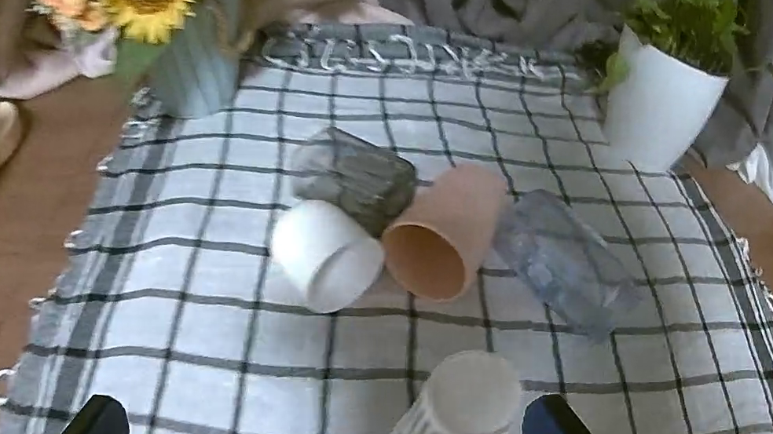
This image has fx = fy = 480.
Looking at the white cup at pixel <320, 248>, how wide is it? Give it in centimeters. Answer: 9 centimetres
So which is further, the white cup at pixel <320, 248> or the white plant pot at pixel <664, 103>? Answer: the white plant pot
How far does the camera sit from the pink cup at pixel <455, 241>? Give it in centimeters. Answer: 32 centimetres
